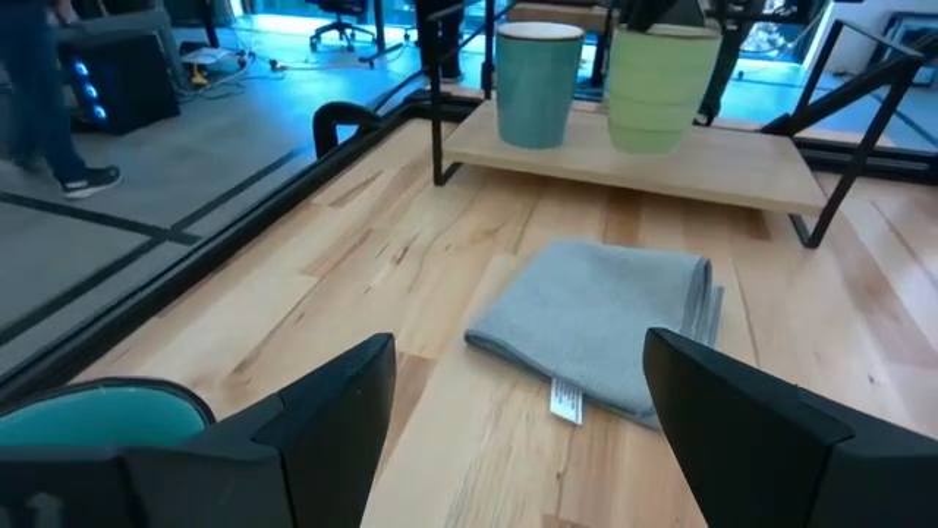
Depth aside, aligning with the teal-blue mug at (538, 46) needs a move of 0.052 meters right and 0.102 meters up.
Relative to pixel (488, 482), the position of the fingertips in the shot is higher.
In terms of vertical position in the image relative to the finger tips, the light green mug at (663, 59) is further up.
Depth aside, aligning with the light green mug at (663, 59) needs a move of 0.157 meters right and 0.087 meters up.
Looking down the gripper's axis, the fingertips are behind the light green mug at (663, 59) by 0.362 meters.
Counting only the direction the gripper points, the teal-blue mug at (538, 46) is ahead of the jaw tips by 0.416 meters.
